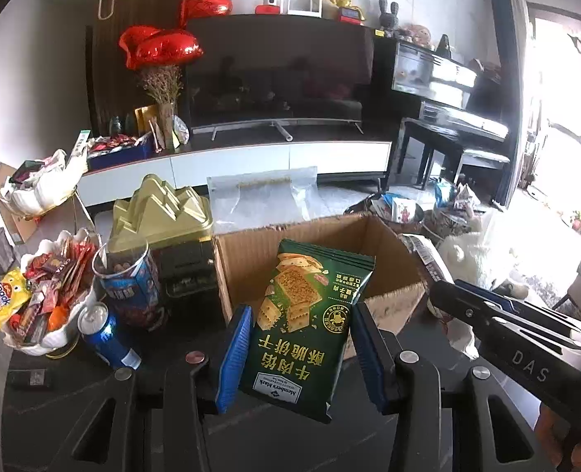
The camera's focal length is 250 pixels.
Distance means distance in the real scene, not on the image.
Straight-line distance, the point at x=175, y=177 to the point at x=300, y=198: 1.02 metres.
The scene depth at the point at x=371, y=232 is 0.38 metres.
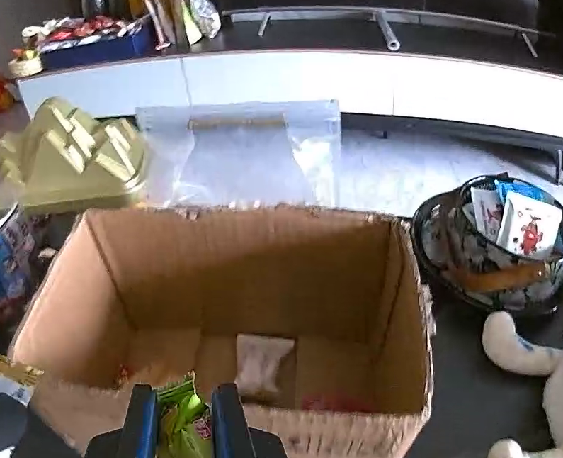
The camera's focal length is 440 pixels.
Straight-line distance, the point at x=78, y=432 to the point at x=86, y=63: 1.37 metres.
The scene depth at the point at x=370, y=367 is 0.36 metres.
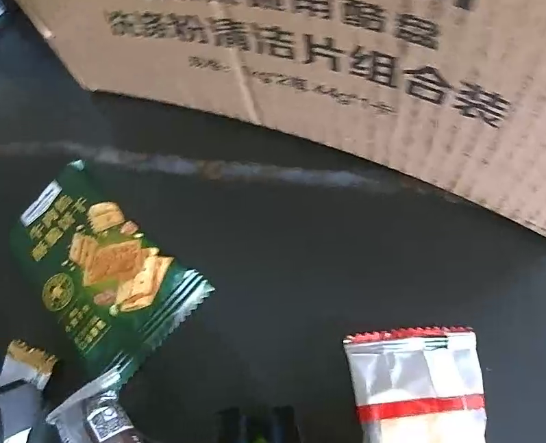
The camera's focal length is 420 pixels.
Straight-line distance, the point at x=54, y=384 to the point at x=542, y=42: 0.18 metres.
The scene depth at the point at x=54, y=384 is 0.14 metres.
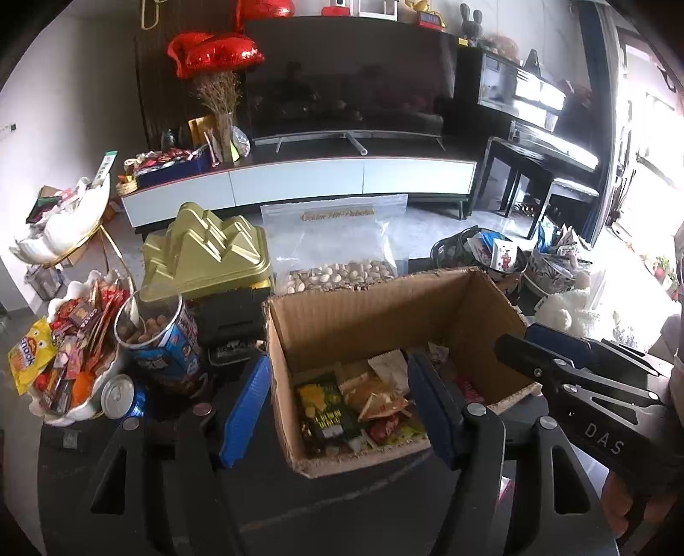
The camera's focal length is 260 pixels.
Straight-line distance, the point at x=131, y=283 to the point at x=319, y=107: 1.31 metres.
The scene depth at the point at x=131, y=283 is 0.30 metres.
